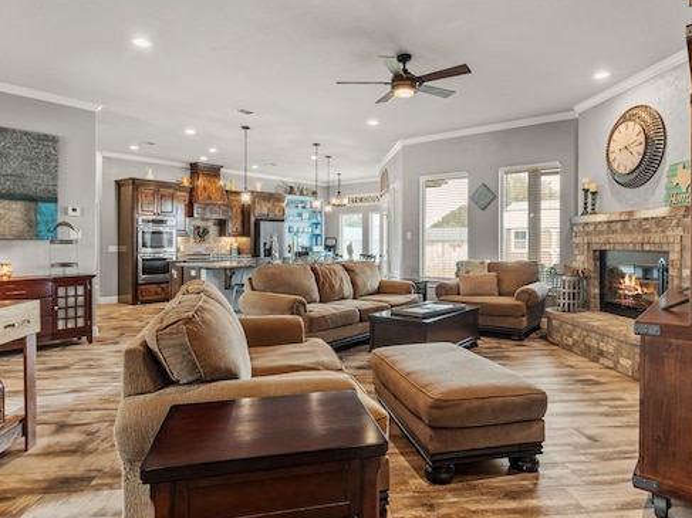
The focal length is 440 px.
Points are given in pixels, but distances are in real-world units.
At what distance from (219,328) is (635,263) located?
4.52m

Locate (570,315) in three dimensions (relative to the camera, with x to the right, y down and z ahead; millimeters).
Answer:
(2431, 611, 4704)

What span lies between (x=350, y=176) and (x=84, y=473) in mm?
10223

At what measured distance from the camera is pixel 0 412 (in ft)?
8.14

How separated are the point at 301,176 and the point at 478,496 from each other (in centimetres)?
1033

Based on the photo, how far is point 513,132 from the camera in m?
6.32

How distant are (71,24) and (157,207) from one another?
5330mm

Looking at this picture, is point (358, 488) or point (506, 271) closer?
point (358, 488)

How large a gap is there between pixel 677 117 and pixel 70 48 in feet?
18.4

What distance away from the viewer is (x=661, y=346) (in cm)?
179

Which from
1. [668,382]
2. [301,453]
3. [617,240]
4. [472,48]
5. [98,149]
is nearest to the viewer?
[301,453]

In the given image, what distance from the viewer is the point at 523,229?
635 cm

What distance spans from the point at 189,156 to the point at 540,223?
6.77m

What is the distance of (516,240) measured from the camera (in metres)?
6.41

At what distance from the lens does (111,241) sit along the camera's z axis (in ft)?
27.9

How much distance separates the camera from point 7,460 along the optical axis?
2460mm

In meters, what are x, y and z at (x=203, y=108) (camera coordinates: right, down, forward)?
(-1.83, -1.95, 5.72)

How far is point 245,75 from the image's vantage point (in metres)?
4.53

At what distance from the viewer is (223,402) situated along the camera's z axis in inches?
58.1

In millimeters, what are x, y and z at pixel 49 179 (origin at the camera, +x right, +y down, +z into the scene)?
(-3343, -905, 5100)

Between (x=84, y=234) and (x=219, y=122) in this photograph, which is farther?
(x=219, y=122)

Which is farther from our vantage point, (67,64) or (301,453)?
(67,64)

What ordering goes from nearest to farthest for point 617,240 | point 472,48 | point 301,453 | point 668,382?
1. point 301,453
2. point 668,382
3. point 472,48
4. point 617,240
